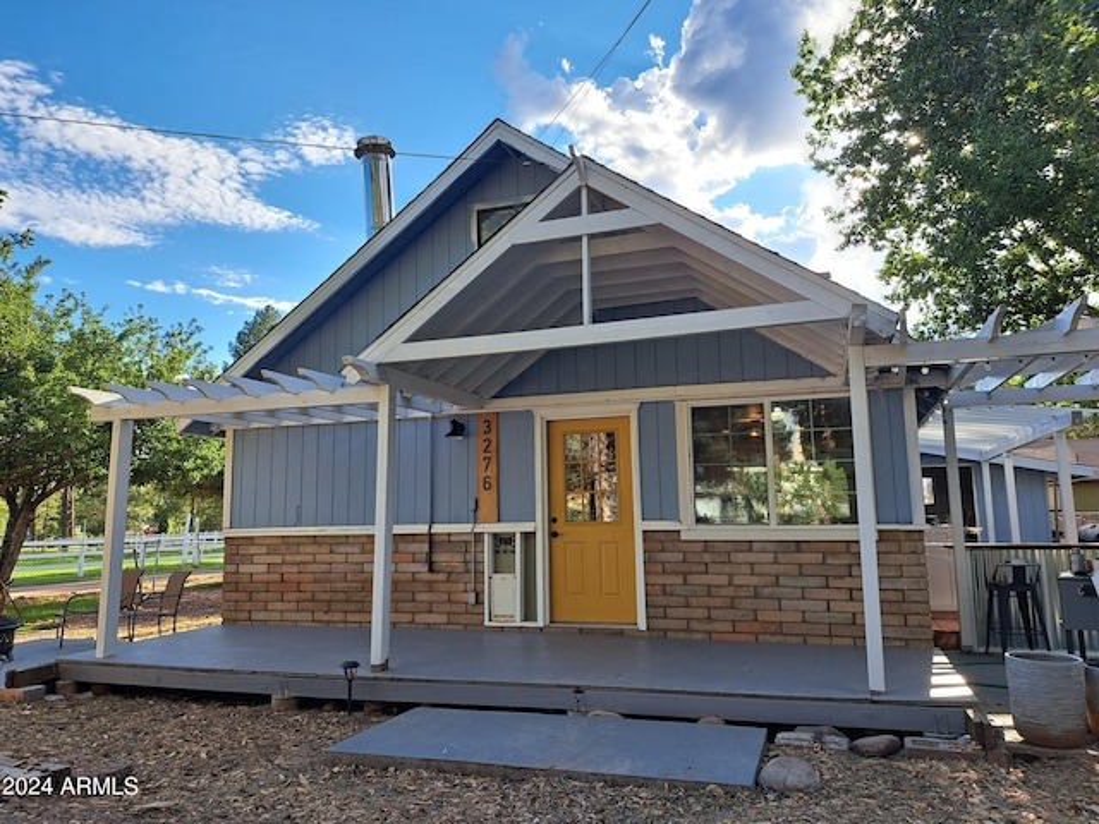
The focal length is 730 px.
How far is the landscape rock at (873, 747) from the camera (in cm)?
418.4
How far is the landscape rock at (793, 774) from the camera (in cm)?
368.8
